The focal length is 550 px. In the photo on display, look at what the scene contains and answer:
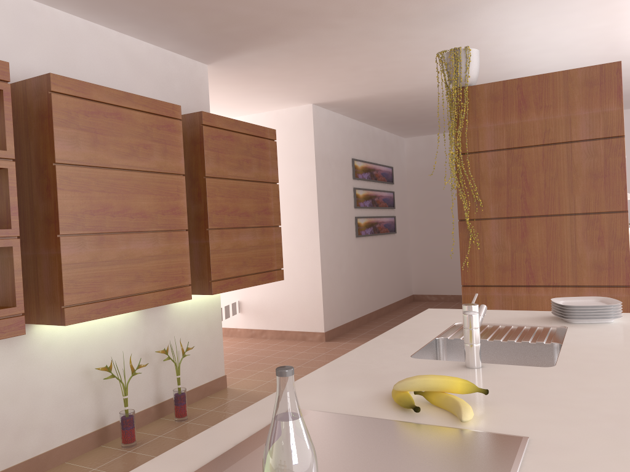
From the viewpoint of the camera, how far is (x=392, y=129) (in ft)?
24.7

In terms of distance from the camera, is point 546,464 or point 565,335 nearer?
point 546,464

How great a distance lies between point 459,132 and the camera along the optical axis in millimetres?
3275

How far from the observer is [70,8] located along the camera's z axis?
304 centimetres

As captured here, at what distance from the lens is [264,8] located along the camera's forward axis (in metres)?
3.19

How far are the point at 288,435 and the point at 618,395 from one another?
2.95 feet

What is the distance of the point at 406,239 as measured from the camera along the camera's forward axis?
324 inches

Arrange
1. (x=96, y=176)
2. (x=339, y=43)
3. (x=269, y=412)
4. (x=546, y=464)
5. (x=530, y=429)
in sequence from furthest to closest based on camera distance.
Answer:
1. (x=339, y=43)
2. (x=96, y=176)
3. (x=269, y=412)
4. (x=530, y=429)
5. (x=546, y=464)

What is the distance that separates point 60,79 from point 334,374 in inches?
80.4

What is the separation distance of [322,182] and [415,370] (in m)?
4.45

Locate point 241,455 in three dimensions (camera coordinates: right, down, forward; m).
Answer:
(-0.13, 0.39, 0.97)

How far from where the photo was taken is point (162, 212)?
3.19 meters

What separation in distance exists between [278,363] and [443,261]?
4008 mm

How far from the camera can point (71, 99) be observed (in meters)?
2.67

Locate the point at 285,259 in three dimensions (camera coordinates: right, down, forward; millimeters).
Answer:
(-317, 257, 5916)

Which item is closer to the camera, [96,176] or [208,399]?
[96,176]

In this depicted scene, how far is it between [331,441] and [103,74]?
298 cm

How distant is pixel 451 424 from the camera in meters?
1.08

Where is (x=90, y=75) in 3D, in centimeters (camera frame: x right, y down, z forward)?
(-133, -95, 322)

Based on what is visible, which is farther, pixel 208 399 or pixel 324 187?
pixel 324 187

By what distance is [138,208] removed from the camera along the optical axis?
3020 millimetres

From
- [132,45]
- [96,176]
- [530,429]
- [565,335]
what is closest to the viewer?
[530,429]

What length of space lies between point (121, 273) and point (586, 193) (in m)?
2.55
